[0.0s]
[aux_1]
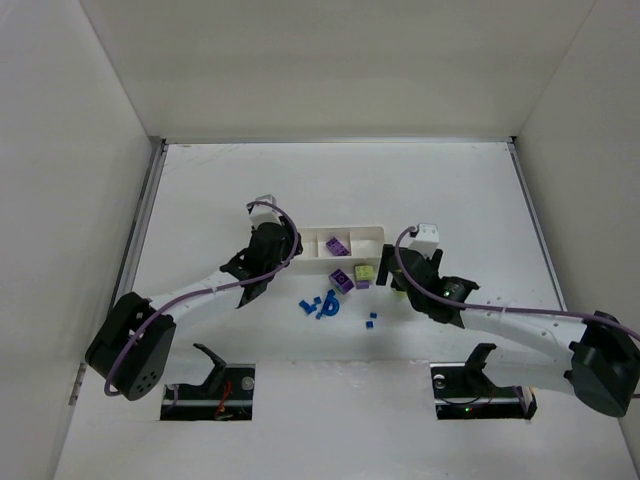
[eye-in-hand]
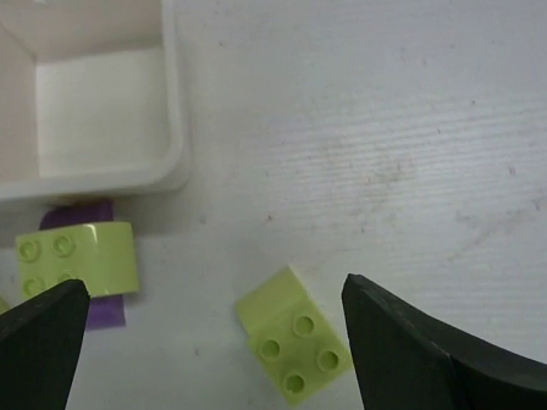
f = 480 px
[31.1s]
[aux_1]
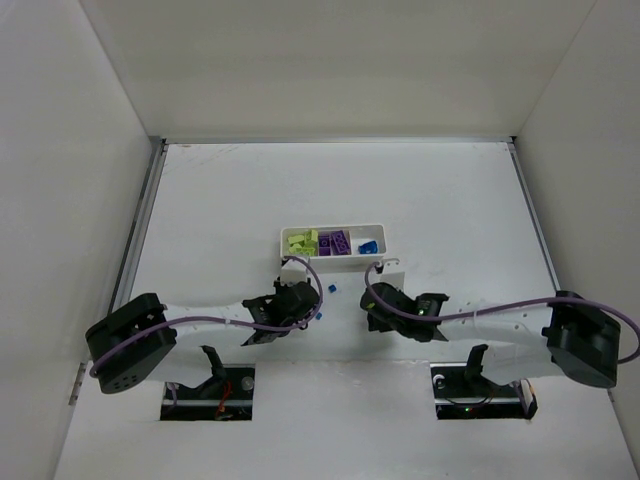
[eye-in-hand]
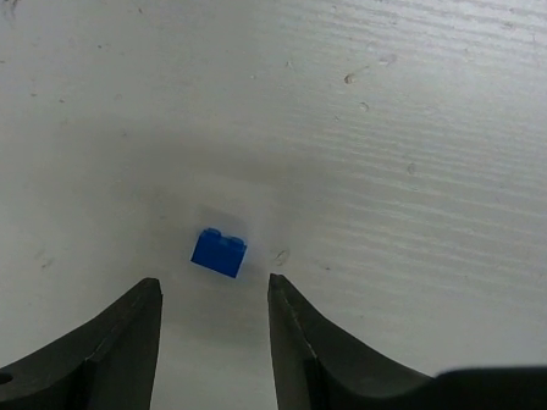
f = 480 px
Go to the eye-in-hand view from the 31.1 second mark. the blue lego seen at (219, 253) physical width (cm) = 1.6
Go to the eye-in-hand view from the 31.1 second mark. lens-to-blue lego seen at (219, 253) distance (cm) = 15.7
